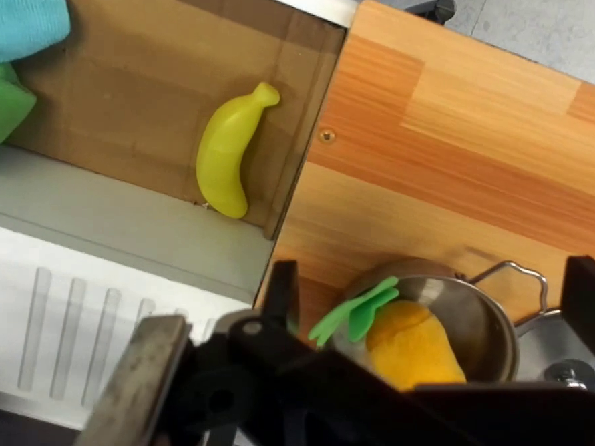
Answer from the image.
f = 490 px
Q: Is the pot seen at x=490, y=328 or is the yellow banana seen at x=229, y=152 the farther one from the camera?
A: Ranking the pot seen at x=490, y=328 and the yellow banana seen at x=229, y=152 by depth, the farther comes out as the yellow banana.
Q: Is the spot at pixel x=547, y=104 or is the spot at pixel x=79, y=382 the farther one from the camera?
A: Ranking the spot at pixel x=547, y=104 and the spot at pixel x=79, y=382 by depth, the farther comes out as the spot at pixel x=79, y=382.
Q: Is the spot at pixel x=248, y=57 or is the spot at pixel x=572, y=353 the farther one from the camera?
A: Ranking the spot at pixel x=248, y=57 and the spot at pixel x=572, y=353 by depth, the farther comes out as the spot at pixel x=248, y=57.
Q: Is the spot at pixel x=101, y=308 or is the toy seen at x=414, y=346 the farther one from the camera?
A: Ranking the spot at pixel x=101, y=308 and the toy seen at x=414, y=346 by depth, the farther comes out as the spot at pixel x=101, y=308.
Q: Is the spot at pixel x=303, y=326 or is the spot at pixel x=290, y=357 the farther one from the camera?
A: Ranking the spot at pixel x=303, y=326 and the spot at pixel x=290, y=357 by depth, the farther comes out as the spot at pixel x=303, y=326.
